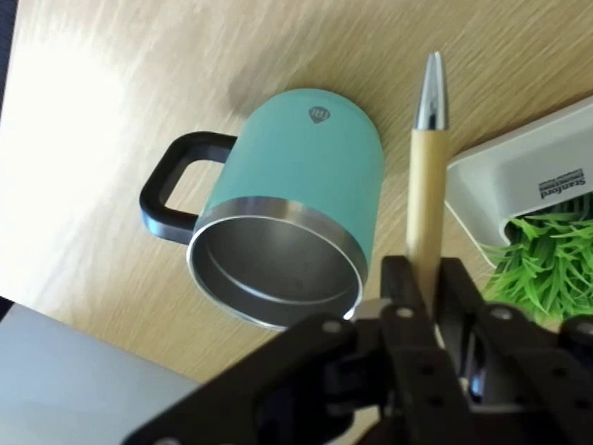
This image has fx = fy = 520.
Estimate the true distance between the point at 275,97 and the point at 34,293.
Answer:
371 mm
is the point at 86,20 more distant from the lens than the thermocup located at 312,157
It may not be in the frame, in which case answer none.
Answer:
yes
i need the depth for the pencil located at 425,206
It may not be in the frame, in which case answer none.
Answer:
158 mm
Does the point at 340,70 lie farther from the camera than the point at 8,400?
Answer:
no
